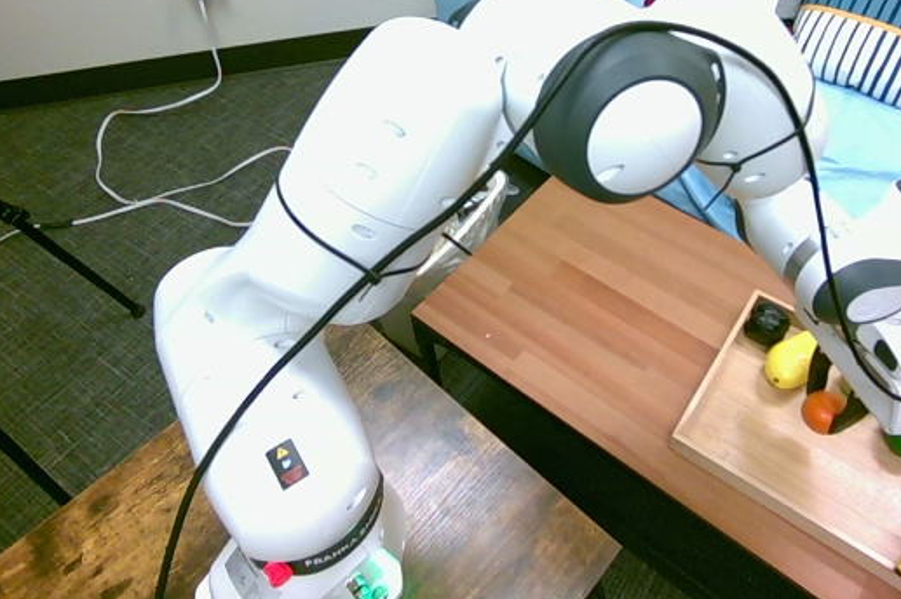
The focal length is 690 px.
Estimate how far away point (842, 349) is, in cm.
80.1
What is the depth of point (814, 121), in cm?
49.3
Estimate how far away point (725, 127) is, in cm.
47.5
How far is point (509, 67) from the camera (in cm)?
42.4
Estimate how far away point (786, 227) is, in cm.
69.4
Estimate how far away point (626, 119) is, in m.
0.37
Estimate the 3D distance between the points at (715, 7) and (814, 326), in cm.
55.0
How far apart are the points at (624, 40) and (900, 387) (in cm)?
54.2
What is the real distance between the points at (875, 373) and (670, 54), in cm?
55.1
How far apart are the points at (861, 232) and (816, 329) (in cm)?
23.7
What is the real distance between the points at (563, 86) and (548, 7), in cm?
7.2
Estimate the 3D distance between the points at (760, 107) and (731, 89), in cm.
2.8
